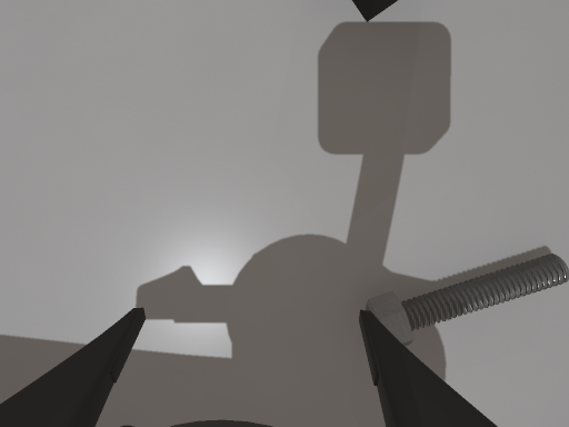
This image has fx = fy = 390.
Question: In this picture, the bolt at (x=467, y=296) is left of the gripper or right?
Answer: It's right for the bolt at (x=467, y=296).

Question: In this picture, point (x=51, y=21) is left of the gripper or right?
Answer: It's left for point (x=51, y=21).

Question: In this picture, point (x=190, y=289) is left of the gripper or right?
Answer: It's left for point (x=190, y=289).

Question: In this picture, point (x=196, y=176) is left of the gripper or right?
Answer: It's left for point (x=196, y=176).

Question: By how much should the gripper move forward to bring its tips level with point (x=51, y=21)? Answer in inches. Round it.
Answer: Approx. 3 in.

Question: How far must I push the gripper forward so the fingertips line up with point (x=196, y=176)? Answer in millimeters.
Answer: 51 mm.

